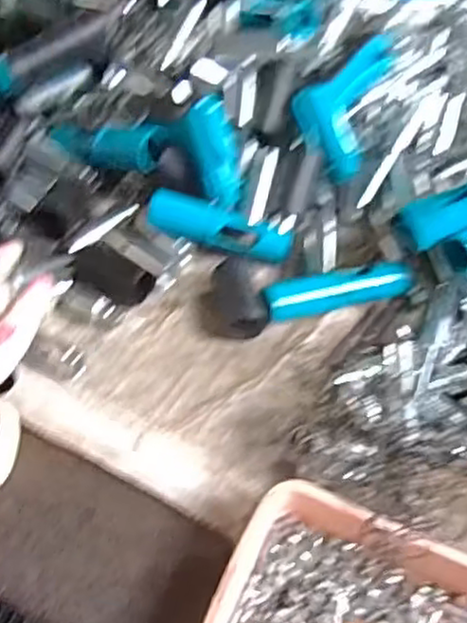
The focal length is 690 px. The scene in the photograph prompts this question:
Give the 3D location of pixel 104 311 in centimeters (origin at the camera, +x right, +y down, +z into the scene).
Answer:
(-10.5, 0.1, 55.8)

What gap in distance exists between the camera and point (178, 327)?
0.574 m

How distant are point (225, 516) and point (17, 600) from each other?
0.151m

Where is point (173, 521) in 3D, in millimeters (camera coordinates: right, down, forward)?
(-41, 144, 458)

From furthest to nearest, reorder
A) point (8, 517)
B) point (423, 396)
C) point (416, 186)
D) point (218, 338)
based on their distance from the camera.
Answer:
point (416, 186) > point (218, 338) > point (423, 396) > point (8, 517)

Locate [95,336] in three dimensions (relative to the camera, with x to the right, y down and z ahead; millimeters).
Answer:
(-114, 21, 563)

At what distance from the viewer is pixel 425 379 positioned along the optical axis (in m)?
0.526

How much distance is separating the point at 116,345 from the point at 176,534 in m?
0.173

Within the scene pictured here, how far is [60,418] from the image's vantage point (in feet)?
1.644

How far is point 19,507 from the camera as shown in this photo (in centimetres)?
45.4

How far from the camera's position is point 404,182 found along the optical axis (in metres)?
0.658

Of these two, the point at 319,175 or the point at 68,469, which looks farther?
the point at 319,175

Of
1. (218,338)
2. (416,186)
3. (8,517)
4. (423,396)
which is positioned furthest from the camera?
(416,186)

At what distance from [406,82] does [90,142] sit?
317 millimetres

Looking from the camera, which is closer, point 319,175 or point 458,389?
point 458,389

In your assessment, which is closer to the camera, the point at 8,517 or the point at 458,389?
the point at 8,517

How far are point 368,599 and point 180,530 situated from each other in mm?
129

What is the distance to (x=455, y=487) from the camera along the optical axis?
460 mm

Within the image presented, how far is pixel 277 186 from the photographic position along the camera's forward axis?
0.647 meters

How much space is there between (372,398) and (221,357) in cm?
12.2

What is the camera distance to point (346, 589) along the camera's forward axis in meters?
0.429

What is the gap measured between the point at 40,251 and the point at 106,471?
8.85 inches

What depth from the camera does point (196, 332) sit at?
1.876ft
